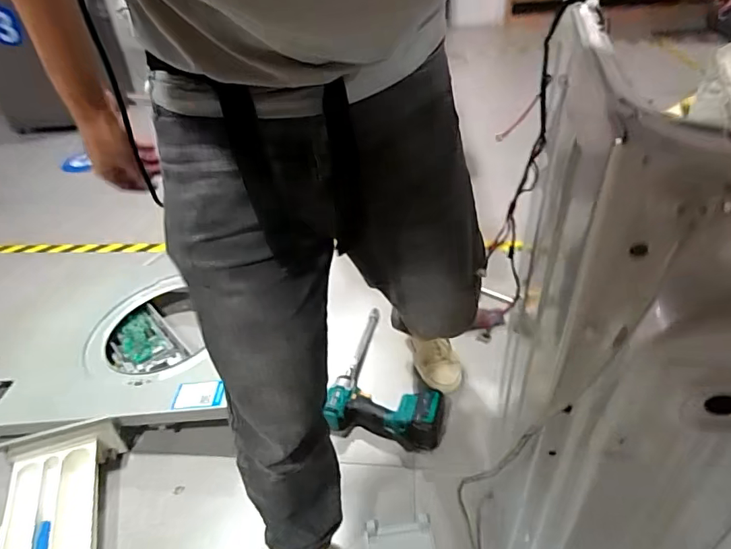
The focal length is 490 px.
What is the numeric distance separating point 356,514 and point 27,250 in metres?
1.492

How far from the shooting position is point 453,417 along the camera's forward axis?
1.058 meters

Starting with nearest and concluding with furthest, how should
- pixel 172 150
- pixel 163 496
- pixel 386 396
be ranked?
pixel 172 150
pixel 163 496
pixel 386 396

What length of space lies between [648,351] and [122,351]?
122.5cm

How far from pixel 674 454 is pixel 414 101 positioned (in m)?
0.402

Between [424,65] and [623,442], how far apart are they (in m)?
0.408

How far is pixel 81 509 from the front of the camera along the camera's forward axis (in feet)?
2.887

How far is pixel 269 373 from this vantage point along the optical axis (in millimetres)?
532

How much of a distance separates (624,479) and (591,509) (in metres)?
0.059

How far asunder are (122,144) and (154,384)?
0.681m

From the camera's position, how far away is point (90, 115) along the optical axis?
0.511 meters

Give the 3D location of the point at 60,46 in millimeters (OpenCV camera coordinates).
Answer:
(-298, -222, 460)

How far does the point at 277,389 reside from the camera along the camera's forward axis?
0.534 meters

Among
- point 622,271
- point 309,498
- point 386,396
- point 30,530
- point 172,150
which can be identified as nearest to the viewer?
point 622,271

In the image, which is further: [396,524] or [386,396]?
[386,396]

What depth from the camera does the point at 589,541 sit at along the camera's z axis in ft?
1.499

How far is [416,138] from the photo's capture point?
549 millimetres

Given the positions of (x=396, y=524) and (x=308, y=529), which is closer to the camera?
(x=308, y=529)

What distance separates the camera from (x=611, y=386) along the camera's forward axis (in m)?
0.352

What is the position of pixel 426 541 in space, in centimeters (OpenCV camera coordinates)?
(10.6, 47.7, 87.4)

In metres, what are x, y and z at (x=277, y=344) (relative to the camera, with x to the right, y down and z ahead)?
(-0.098, 0.077, 0.527)

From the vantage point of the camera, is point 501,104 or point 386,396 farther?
point 386,396

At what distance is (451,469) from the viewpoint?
0.967m
